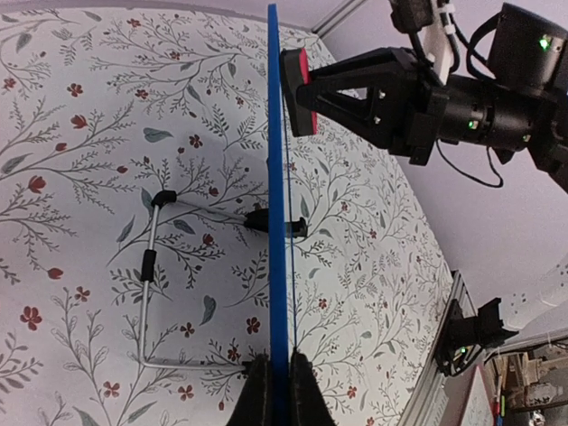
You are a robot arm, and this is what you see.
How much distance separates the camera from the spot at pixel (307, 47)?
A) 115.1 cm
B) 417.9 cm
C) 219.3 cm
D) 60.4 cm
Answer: D
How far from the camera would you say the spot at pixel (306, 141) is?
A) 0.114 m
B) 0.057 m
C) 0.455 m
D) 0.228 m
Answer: C
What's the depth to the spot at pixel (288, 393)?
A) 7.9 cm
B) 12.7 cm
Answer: A
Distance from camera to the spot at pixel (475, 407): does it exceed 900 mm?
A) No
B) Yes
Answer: A
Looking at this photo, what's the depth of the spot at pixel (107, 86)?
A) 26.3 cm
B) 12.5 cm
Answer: A
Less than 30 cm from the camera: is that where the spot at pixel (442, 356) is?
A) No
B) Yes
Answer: A
